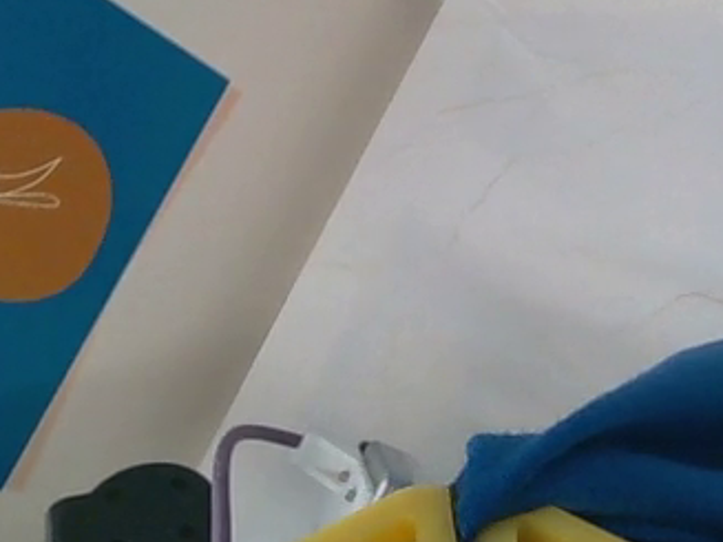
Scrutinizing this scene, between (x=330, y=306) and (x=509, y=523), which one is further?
(x=330, y=306)

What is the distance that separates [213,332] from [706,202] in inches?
19.94

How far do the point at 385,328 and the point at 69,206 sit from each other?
29.4 centimetres

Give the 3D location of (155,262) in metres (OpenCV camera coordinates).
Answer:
(-0.186, -0.009, 0.825)

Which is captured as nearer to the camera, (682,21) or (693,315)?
(693,315)

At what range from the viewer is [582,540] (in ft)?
0.253

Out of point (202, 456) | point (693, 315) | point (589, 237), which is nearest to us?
point (693, 315)

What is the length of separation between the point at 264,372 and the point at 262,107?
0.253m

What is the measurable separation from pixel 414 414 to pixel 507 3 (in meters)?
0.388

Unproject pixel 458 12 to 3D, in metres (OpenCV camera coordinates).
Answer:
(0.096, -0.253, 0.833)

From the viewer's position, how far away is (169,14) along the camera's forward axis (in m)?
0.784

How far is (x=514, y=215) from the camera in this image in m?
0.656

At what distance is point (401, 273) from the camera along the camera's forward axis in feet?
2.377

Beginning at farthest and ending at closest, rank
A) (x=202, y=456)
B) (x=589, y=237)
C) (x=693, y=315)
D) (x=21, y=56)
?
(x=202, y=456) > (x=21, y=56) > (x=589, y=237) > (x=693, y=315)

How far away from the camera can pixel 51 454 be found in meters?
0.808

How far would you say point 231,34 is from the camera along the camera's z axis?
818 millimetres

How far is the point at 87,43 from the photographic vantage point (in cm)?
75.1

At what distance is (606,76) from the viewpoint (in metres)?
0.643

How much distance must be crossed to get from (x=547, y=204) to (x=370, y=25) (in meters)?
0.356

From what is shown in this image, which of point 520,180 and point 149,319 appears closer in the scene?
point 520,180

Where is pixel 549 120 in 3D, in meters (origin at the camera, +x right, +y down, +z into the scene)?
(0.149, -0.119, 0.671)

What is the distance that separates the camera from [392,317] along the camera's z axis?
71.0 cm

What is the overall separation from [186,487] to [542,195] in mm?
359
